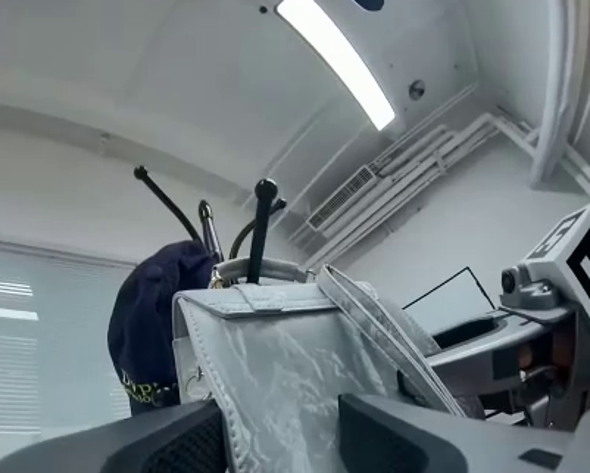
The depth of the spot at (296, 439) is 0.07 metres.
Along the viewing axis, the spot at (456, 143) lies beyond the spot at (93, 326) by 1.21 metres.
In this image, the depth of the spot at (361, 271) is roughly 2.48 metres.
